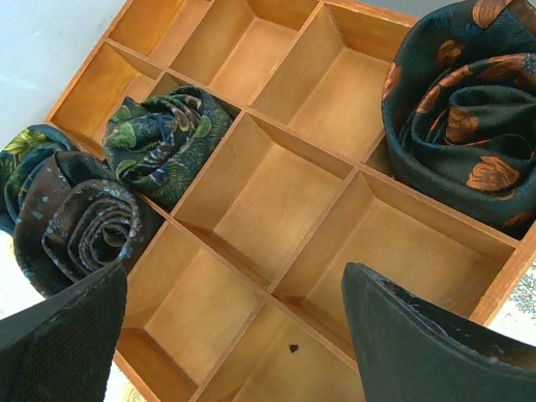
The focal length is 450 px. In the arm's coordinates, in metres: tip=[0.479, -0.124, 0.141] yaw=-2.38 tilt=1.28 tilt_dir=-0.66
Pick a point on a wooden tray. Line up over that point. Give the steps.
Wooden tray: at (235, 356)
Spot straight below the gripper: (339, 324)
Error right in the image ≈ -0.052 m
Error up in the image ≈ -0.018 m
Image right, in the arm's axes = (cos(yaw), sin(yaw)) = (cos(-2.38), sin(-2.38)) = (-0.724, -0.690)
Image up, in the arm's axes = (-sin(yaw), cos(yaw)) = (0.690, -0.724)
Move = error right · image right + error up · image up = -0.052 · (-0.724, -0.690) + (-0.018) · (0.690, -0.724) = (0.025, 0.049) m
New position = tip + move = (0.479, -0.124) + (0.025, 0.049) = (0.504, -0.075) m
Length of the move = √(0.025² + 0.049²) = 0.055 m
Lined up already (within 0.02 m)? 0.055 ≥ 0.02, so no
